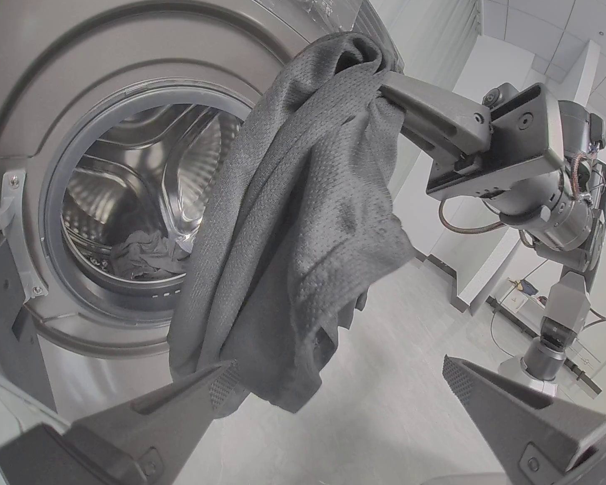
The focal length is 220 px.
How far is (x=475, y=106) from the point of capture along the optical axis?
8.7cm

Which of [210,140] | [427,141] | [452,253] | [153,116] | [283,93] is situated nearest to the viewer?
[283,93]

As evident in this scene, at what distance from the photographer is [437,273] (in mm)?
2155

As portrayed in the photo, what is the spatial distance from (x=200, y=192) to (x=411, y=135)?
0.544m

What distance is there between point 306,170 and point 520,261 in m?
2.744

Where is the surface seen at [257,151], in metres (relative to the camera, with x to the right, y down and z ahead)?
(-0.021, -0.040, 0.094)

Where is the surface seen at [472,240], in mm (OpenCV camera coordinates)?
(1965, -44, 2057)

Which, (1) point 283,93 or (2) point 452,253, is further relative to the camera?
(2) point 452,253

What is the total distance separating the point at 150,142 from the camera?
38.5cm

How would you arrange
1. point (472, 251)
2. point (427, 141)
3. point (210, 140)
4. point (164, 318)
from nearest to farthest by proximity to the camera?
point (427, 141), point (164, 318), point (210, 140), point (472, 251)

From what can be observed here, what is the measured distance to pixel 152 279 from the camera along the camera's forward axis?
1.128 ft

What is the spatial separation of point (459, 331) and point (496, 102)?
1.652 m

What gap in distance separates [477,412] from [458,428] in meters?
0.982

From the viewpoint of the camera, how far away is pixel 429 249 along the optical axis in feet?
7.503

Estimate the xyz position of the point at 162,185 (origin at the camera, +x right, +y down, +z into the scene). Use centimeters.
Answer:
(-32.5, -13.0, 45.6)

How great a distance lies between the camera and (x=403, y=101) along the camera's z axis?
0.096 metres

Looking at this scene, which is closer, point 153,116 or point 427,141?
point 427,141

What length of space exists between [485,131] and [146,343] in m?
0.463

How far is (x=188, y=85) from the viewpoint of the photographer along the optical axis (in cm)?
16.6

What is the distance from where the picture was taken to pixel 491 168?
0.092m

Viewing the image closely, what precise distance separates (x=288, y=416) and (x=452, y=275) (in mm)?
2660

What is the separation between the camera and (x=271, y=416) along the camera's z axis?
0.481 meters

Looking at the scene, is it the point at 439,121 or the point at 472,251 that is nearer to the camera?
the point at 439,121
